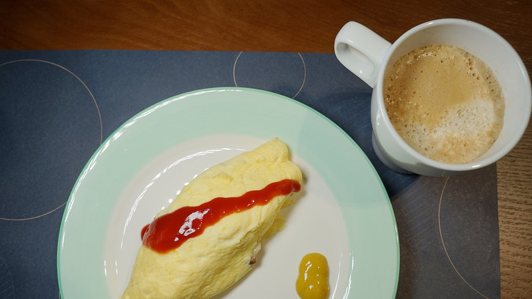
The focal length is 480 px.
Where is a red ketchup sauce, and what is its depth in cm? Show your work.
Position in the image: (206, 216)
Edges: (143, 241), (297, 181)
Apparent size = sqrt((297 - 143)**2 + (241 - 181)**2) = 165 px
Actual size ~ 10.8 cm
Depth = focal length * actual size / apparent size = 480 * 10.8 / 165 = 31.4 cm
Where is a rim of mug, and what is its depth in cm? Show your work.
Position in the image: (422, 157)
Edges: (409, 30), (494, 161)
Apparent size = sqrt((494 - 409)**2 + (161 - 30)**2) = 156 px
Actual size ~ 8.8 cm
Depth = focal length * actual size / apparent size = 480 * 8.8 / 156 = 27.1 cm
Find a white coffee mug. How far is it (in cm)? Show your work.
Position in the image: (434, 32)
Edges: (337, 56), (531, 109)
Apparent size = sqrt((531 - 337)**2 + (109 - 56)**2) = 201 px
Actual size ~ 11.8 cm
Depth = focal length * actual size / apparent size = 480 * 11.8 / 201 = 28.2 cm
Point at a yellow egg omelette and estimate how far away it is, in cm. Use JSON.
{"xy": [211, 248], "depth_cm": 31.3}
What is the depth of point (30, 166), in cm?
37.8
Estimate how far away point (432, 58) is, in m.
0.299
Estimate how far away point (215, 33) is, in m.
0.378
